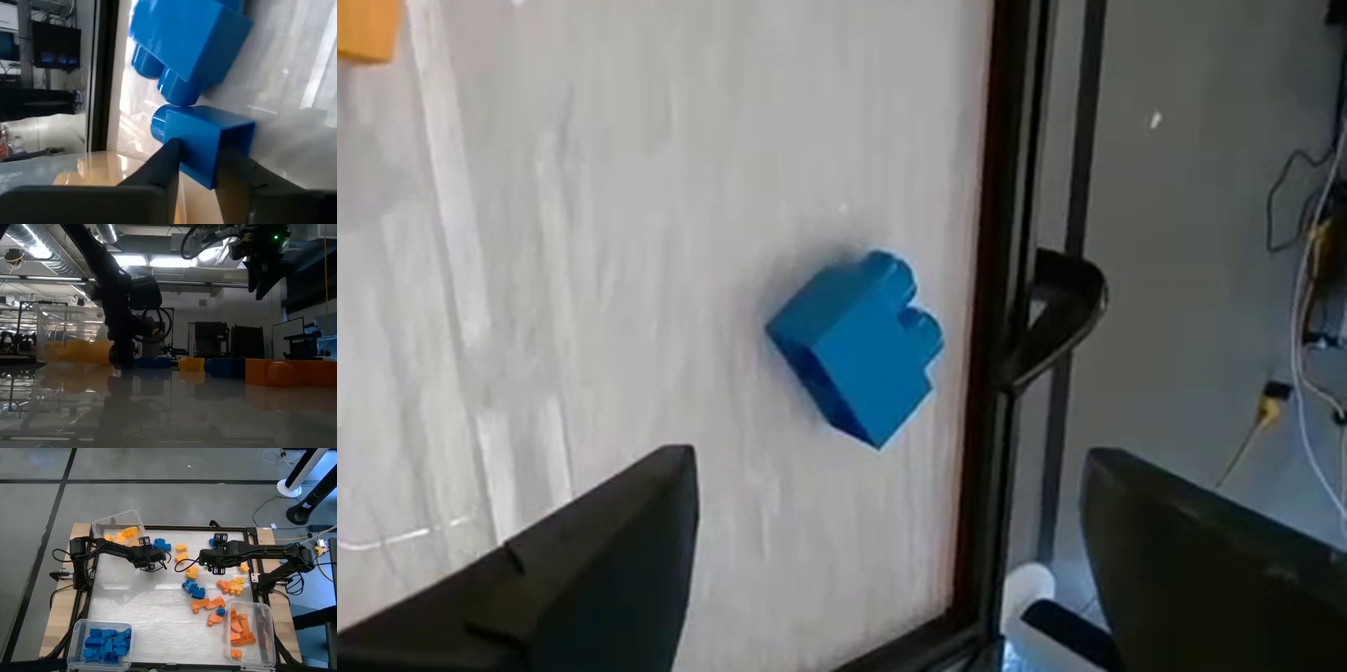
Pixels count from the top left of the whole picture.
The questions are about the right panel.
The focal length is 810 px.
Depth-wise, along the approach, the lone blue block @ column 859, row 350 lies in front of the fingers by 20 cm.
